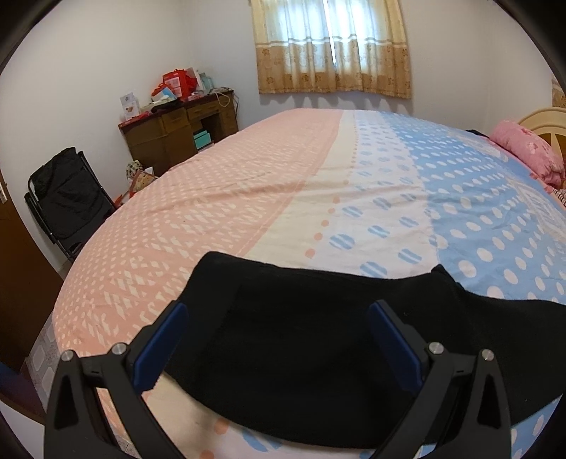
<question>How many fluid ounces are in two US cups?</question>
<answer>16 fluid ounces</answer>
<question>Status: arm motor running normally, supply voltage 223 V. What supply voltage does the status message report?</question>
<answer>223 V</answer>
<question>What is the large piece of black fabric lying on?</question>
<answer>The bed</answer>
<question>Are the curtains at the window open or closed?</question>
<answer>The curtains are mostly closed.</answer>
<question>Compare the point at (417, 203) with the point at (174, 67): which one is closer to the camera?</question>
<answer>The point at (417, 203)</answer>
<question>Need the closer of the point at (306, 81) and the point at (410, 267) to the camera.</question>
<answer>The point at (410, 267)</answer>
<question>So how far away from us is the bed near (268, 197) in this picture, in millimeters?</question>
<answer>342 mm</answer>
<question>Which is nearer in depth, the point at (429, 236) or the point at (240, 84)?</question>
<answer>The point at (429, 236)</answer>
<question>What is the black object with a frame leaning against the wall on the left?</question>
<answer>A folded chair</answer>
